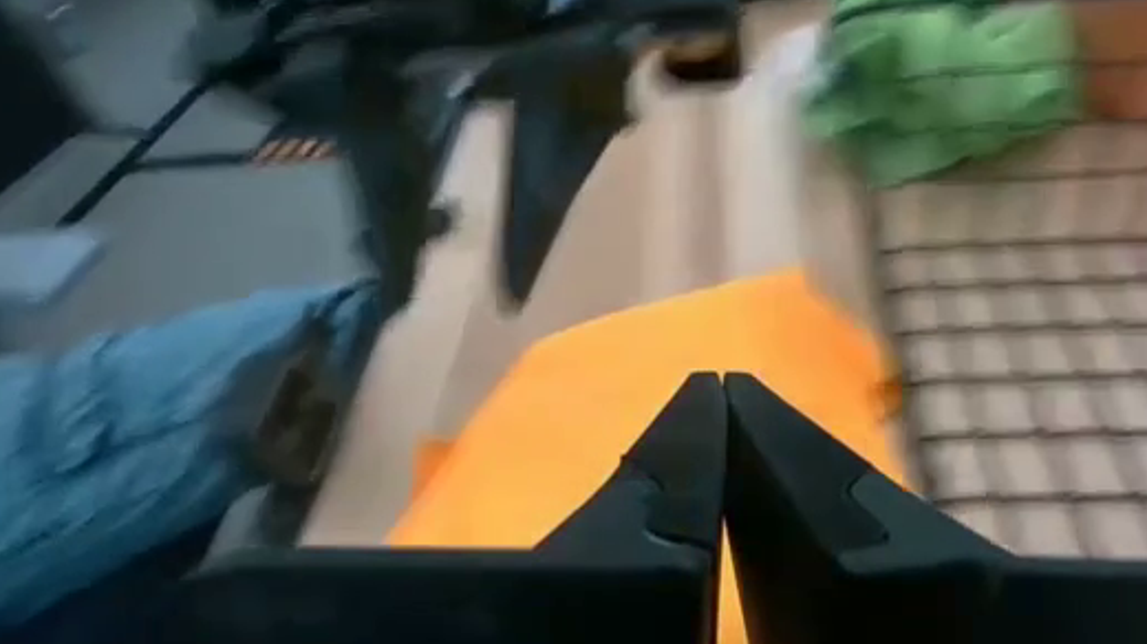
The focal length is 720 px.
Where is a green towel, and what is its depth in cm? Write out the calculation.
Position in the image: (942, 84)
Edges: (815, 84), (1071, 55)
Apparent size = √((1071 - 815)² + (84 - 55)²) = 258 px
Real size ≈ 15.0 cm
Distance from the camera = focal length · real size / apparent size = 720 · 15.0 / 258 = 41.9 cm
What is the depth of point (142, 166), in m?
2.065
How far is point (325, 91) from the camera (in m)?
0.216
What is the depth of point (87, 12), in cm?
291.5
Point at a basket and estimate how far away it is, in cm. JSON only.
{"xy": [1119, 272], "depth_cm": 34.5}
